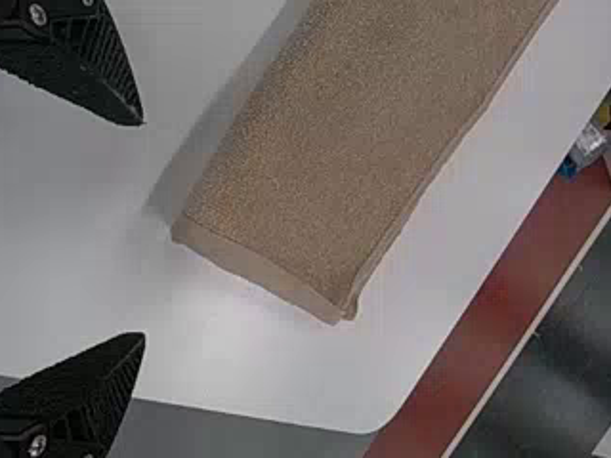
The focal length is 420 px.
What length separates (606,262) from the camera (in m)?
2.896

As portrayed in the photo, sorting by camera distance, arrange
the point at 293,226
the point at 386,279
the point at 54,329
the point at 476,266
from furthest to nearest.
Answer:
the point at 476,266
the point at 386,279
the point at 293,226
the point at 54,329

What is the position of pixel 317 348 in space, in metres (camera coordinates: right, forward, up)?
(0.010, 0.339, -0.098)

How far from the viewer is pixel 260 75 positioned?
23.0 cm

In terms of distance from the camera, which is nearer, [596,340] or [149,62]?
[149,62]

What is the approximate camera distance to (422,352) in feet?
1.404

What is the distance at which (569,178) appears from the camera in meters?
1.951

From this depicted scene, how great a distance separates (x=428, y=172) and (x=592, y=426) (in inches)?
228.88

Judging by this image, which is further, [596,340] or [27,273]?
[596,340]

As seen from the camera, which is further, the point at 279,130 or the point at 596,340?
the point at 596,340

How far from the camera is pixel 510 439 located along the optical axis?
127.28 inches

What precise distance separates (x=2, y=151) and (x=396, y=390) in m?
0.390

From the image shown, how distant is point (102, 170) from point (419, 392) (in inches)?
87.32

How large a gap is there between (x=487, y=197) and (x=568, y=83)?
135 millimetres

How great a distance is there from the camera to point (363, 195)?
11.35 inches

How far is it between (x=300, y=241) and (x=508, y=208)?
9.89 inches

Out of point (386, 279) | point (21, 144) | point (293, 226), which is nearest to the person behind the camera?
point (21, 144)

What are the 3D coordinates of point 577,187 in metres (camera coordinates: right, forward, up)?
(1.477, 2.225, 0.223)

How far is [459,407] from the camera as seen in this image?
248.0 cm

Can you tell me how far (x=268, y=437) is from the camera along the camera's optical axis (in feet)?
5.247

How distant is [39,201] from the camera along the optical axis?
19.8 cm

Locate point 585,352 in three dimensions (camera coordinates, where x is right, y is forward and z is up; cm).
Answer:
(233.1, 341.5, -102.8)

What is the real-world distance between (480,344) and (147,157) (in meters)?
2.433
